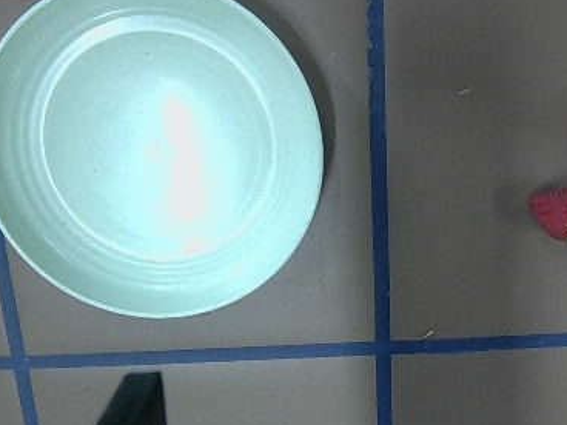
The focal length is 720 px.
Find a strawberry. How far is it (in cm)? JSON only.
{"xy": [564, 211], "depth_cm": 41.3}
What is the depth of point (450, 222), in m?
0.44
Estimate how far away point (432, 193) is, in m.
0.44
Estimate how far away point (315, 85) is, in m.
0.42
